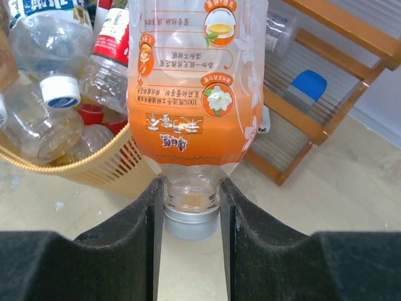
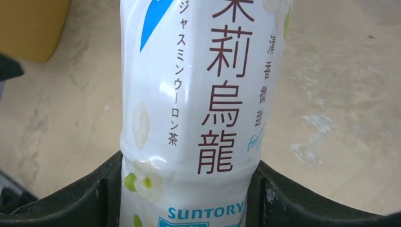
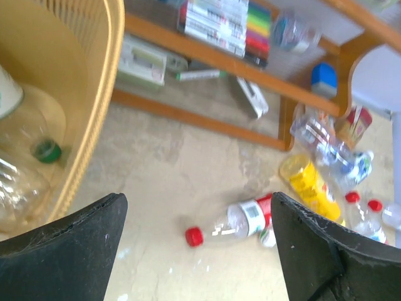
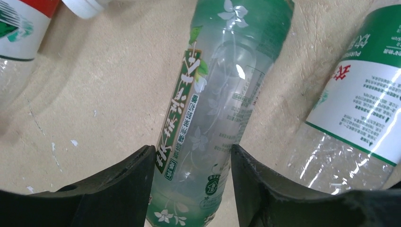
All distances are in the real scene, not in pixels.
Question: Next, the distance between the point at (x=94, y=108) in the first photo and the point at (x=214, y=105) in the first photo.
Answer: approximately 0.226 m

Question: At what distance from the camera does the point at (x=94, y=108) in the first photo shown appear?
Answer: approximately 0.291 m

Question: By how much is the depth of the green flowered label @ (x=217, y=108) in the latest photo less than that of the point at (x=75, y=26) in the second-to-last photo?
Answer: 0.120 m

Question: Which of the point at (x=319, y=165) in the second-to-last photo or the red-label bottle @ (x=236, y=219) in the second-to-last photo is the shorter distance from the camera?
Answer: the red-label bottle @ (x=236, y=219) in the second-to-last photo

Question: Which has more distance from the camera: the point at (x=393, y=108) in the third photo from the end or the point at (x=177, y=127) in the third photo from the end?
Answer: the point at (x=393, y=108) in the third photo from the end

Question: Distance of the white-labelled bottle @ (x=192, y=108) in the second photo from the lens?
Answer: approximately 0.080 m

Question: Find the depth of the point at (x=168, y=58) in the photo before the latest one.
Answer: approximately 0.462 m

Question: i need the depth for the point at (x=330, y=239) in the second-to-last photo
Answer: approximately 0.079 m

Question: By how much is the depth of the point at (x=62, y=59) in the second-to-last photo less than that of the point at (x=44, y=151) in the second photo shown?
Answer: 0.267 m

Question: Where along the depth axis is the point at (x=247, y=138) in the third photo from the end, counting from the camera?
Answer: approximately 0.091 m

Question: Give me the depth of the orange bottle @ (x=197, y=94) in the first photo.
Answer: approximately 0.101 m

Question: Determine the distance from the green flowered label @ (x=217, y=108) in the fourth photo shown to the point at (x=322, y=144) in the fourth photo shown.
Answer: approximately 0.081 m

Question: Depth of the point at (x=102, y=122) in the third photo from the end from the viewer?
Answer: approximately 0.496 m

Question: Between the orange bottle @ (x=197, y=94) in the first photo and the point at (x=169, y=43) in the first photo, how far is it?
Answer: approximately 0.022 m

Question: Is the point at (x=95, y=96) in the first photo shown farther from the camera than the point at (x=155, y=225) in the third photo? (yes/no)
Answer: no

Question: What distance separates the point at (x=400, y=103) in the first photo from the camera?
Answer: approximately 0.491 m

